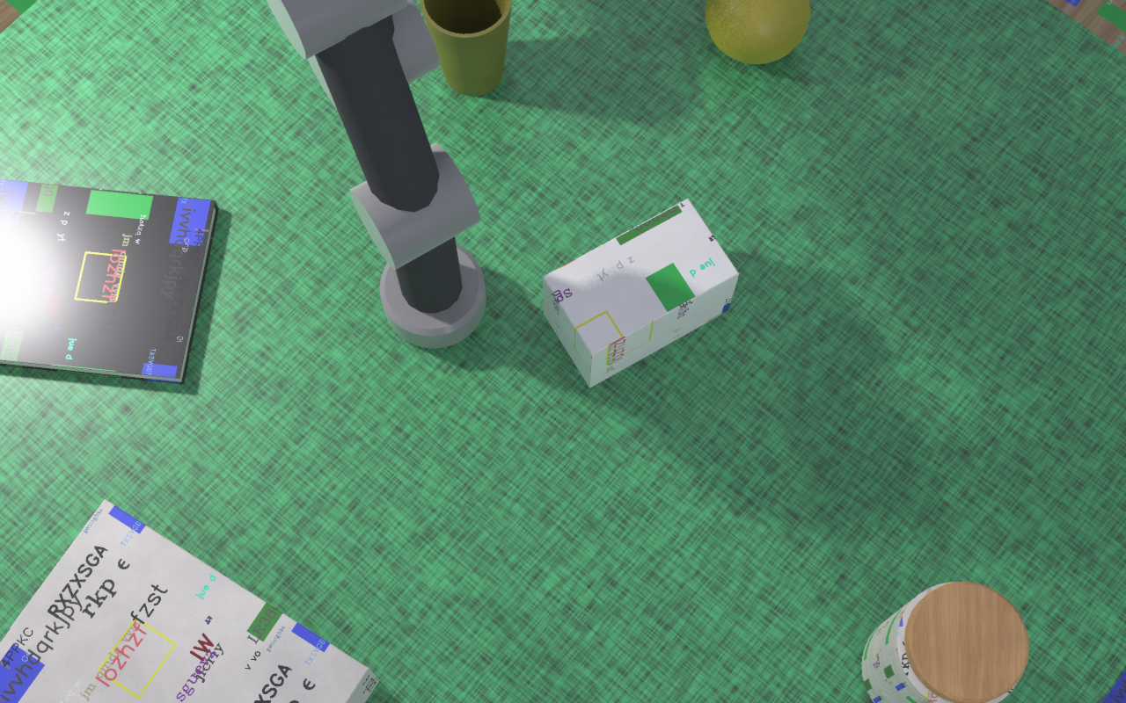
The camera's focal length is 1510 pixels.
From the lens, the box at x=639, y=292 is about 105.7 centimeters away.
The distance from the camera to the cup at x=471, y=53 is 111.5 centimeters.
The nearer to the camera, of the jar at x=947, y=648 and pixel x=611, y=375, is the jar at x=947, y=648.
